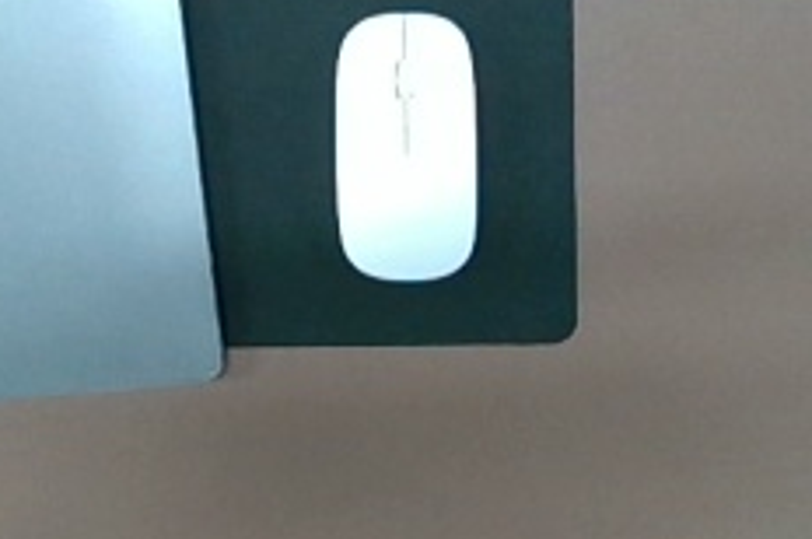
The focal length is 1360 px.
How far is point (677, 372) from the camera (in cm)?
58.0
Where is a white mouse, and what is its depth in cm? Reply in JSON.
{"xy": [400, 61], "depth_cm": 56.4}
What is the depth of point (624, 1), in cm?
56.5
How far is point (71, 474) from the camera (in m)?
0.60
